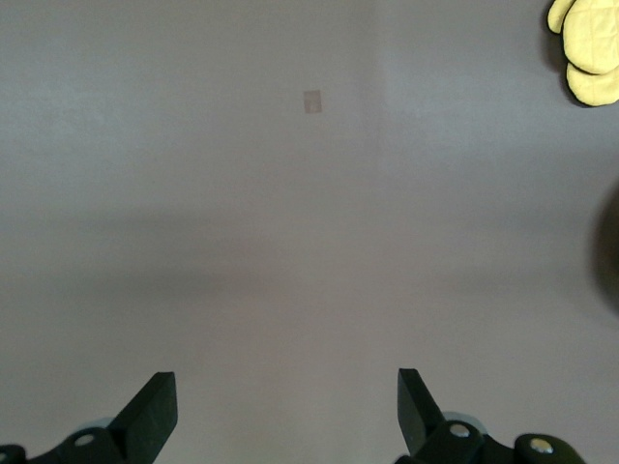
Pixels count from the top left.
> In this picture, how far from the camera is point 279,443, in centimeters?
63.0 cm
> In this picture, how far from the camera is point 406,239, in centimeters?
56.0 cm
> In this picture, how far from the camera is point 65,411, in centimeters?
60.8 cm
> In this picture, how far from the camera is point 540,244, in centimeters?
56.7 cm
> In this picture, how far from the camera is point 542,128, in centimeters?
53.1 cm
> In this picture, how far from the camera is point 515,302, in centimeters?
58.5 cm
